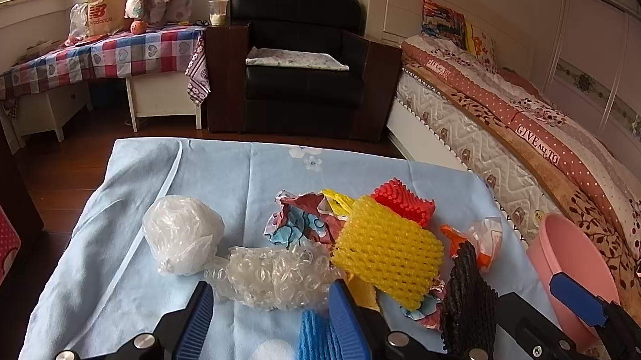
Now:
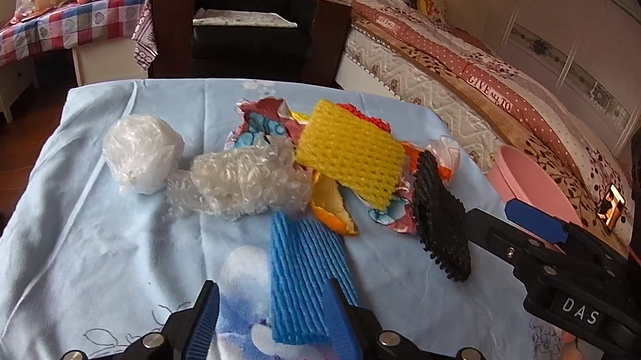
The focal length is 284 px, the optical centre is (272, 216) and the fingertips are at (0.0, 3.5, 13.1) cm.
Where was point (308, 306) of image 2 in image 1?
out of view
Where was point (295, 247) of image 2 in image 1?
[320, 349]
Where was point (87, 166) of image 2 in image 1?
[129, 232]
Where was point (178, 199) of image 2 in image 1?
[215, 287]
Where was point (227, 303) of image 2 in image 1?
out of view
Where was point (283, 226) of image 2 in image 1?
[311, 327]
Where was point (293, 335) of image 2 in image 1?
out of view
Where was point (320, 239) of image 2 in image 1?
[346, 341]
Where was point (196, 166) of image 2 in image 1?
[232, 261]
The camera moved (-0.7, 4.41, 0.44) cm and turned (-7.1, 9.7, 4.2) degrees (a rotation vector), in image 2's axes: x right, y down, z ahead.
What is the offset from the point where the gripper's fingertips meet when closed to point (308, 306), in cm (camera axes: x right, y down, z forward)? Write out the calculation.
Same point in image 1: out of view, so can't triangulate
Estimated depth ≈ 14.6 cm
Right of the camera ≈ 1.9 cm
Down from the camera ≈ 4.8 cm
From the fingertips = (right, down, depth) − fingertips = (1.9, 4.8, 14.6) − (0.0, 3.5, 13.1) = (1.9, 1.3, 1.5) cm
Between the fingers? maybe
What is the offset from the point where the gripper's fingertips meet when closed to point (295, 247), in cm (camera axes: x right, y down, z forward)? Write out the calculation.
Same point in image 1: (320, 349)
Lens distortion: too large to triangulate
Estimated depth ≈ 17.8 cm
Right of the camera = (x − centre x) × depth ÷ focal length = (295 − 272) × 17.8 ÷ 284 = 1.4 cm
Down from the camera = (y − centre y) × depth ÷ focal length = (247 − 216) × 17.8 ÷ 284 = 1.9 cm
From the fingertips = (right, down, depth) − fingertips = (1.4, 1.9, 17.8) − (0.0, 3.5, 13.1) = (1.4, -1.6, 4.7) cm
Between the fingers? no
